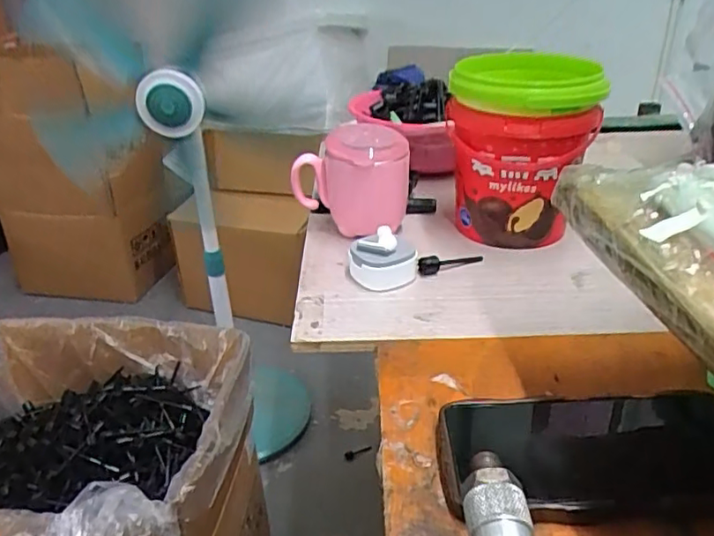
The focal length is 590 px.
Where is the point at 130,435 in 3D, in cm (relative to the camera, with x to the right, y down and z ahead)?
(-32.5, 24.1, 84.7)

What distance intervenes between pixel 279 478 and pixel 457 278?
862 millimetres

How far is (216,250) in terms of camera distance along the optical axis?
1.157 m

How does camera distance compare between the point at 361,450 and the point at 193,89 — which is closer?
the point at 193,89

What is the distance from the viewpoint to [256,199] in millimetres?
1675

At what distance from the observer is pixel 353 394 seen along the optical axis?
1483 millimetres

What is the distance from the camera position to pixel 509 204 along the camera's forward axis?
0.524m

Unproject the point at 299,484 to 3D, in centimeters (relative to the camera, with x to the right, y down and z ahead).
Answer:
(-11.9, 44.5, 121.5)

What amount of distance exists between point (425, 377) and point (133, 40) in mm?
764

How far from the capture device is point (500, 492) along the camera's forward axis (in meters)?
0.222

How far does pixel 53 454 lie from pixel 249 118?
1.122 meters

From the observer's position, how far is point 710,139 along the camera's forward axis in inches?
17.47

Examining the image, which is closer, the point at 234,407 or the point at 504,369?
the point at 504,369

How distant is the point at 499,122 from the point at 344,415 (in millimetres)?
993

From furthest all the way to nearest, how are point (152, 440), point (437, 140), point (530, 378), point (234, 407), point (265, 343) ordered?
point (265, 343), point (152, 440), point (234, 407), point (437, 140), point (530, 378)

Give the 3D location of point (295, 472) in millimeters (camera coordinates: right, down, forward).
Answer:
(-128, 427, 1236)

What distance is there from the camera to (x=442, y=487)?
12.40 inches

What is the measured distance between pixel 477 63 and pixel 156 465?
2.200 feet

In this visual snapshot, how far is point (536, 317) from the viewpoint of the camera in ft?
1.469

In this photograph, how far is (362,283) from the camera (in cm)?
49.8

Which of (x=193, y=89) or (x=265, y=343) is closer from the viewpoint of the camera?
(x=193, y=89)

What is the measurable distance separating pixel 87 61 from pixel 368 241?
28.07 inches

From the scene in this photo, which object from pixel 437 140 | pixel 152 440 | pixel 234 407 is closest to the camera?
pixel 437 140
